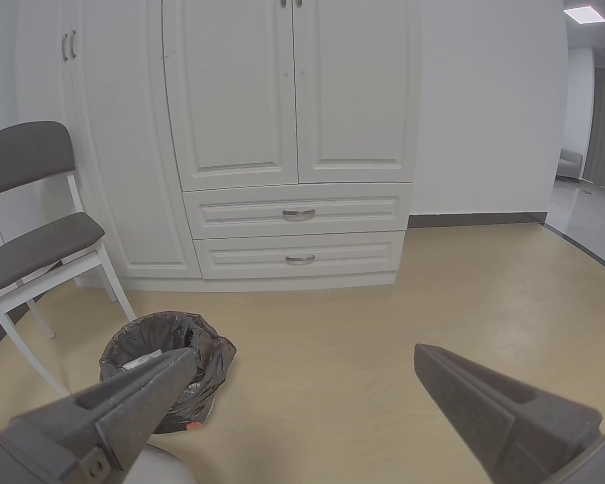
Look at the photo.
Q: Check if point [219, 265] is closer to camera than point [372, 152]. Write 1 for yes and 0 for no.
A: 0
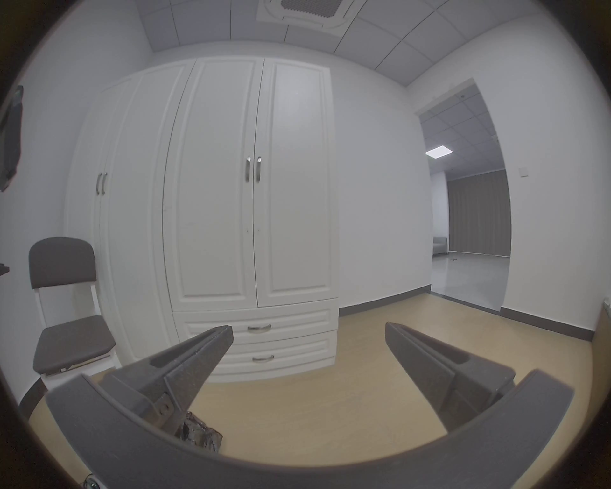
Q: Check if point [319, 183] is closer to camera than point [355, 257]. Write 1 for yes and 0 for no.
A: 1
